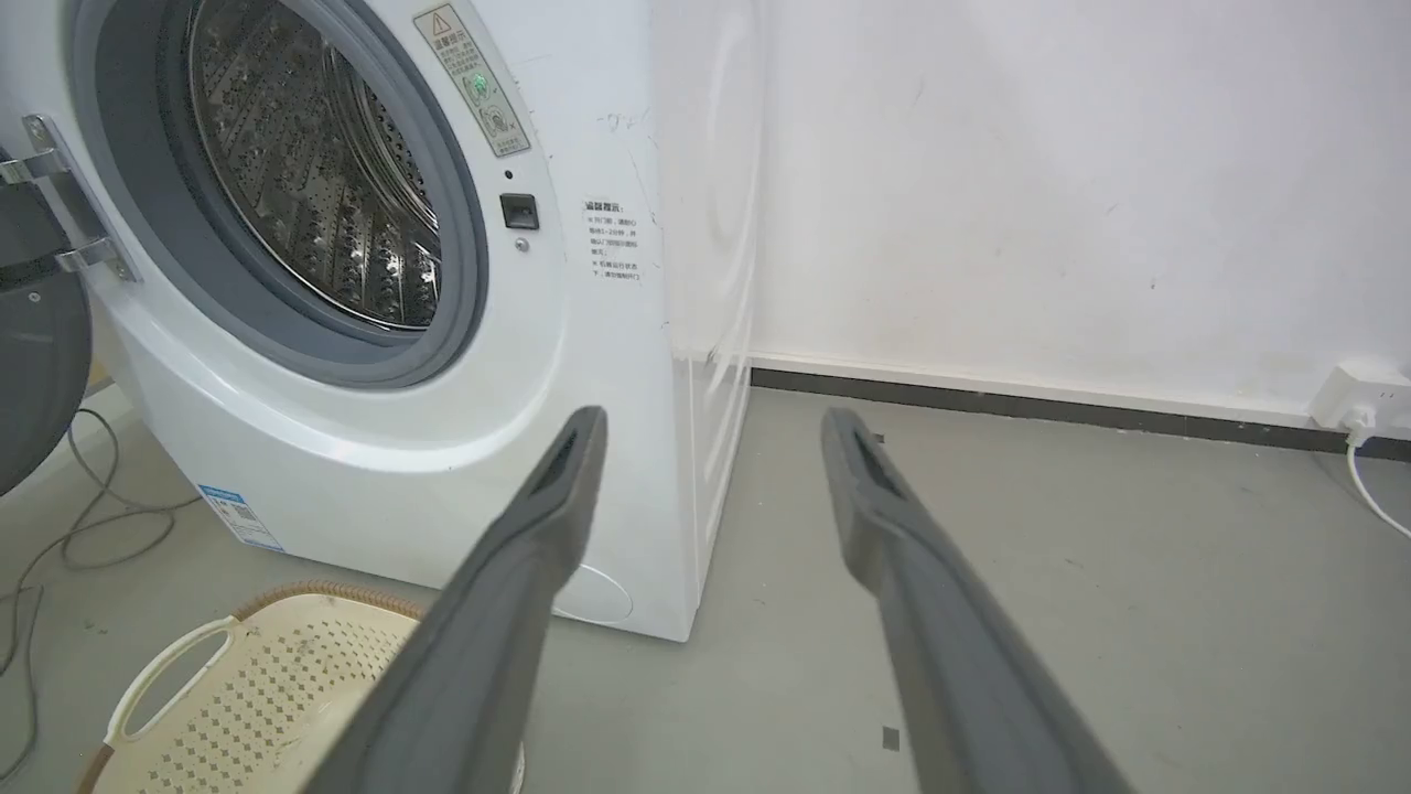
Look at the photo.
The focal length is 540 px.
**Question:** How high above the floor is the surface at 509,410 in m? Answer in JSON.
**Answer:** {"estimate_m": 0.315}

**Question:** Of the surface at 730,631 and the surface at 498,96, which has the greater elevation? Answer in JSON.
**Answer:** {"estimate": "surface at 498,96"}

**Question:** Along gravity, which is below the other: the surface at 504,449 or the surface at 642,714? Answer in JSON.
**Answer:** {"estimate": "surface at 642,714"}

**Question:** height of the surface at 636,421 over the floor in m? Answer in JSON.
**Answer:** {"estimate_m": 0.338}

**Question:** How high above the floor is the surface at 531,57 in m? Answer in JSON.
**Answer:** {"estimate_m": 0.568}

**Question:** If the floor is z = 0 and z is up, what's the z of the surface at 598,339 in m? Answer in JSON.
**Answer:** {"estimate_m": 0.406}

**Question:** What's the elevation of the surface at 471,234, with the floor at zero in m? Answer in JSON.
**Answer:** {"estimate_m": 0.465}

